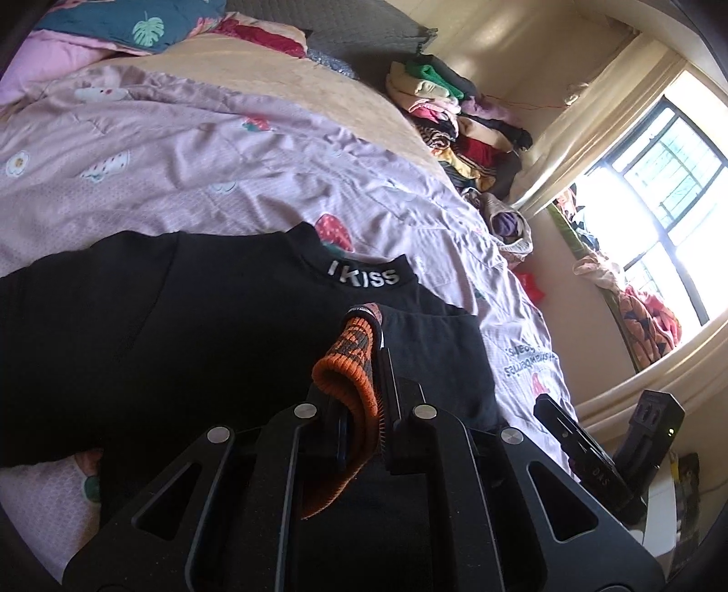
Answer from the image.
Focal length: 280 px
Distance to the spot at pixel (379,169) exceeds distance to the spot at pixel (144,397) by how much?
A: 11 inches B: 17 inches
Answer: B
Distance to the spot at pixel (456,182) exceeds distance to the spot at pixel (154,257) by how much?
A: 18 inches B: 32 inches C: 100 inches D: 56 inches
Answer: D
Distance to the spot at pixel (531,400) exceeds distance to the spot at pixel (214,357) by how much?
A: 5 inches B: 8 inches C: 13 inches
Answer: B
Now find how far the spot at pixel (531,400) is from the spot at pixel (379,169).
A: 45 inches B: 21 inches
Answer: B
